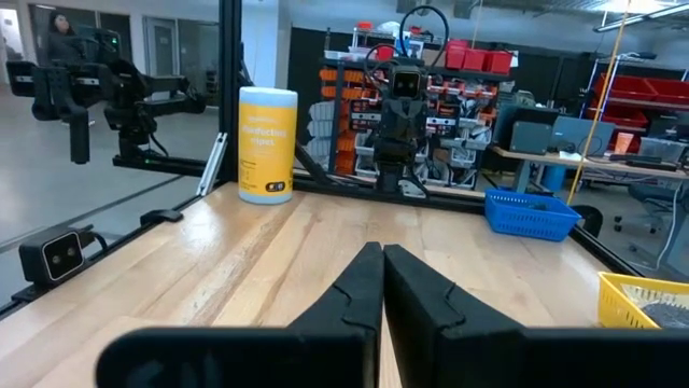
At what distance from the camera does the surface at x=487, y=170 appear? 2.27m
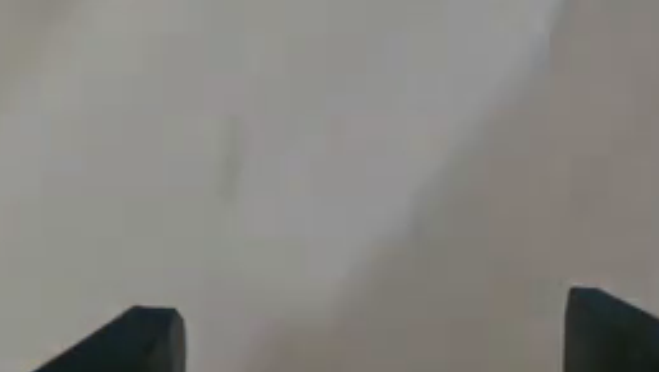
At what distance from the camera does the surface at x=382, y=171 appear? 0.20m
